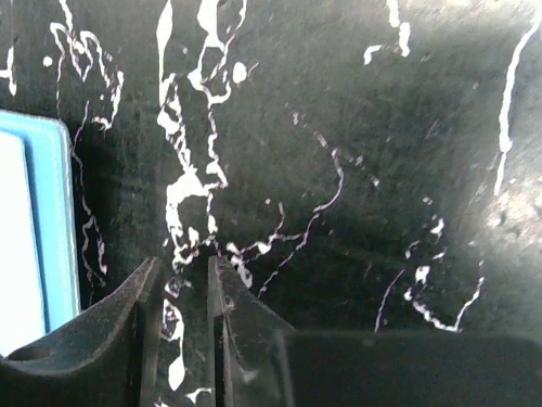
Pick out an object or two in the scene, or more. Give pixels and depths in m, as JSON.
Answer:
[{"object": "holder", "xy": [24, 207], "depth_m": 0.152}]

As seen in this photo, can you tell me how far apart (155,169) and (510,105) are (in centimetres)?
9.8

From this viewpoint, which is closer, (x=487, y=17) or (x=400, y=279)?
(x=487, y=17)

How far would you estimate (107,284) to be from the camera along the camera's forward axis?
0.563 feet

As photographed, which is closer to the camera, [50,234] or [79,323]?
[79,323]

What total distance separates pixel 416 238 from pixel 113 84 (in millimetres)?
102

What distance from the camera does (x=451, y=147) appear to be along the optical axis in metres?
0.119

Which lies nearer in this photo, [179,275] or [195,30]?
[195,30]

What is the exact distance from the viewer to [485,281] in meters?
0.125

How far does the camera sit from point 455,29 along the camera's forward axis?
0.112 metres

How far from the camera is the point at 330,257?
137 millimetres

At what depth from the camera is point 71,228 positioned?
0.492ft

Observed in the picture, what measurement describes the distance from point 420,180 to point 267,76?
0.158 ft

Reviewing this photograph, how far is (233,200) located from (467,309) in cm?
7.0

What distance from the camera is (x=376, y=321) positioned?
0.450ft

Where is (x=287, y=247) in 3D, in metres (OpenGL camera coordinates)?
(0.004, -0.013, -0.141)

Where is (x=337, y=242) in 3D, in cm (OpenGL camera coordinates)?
(1.8, -1.1, -13.5)

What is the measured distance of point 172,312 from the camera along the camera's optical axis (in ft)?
0.537
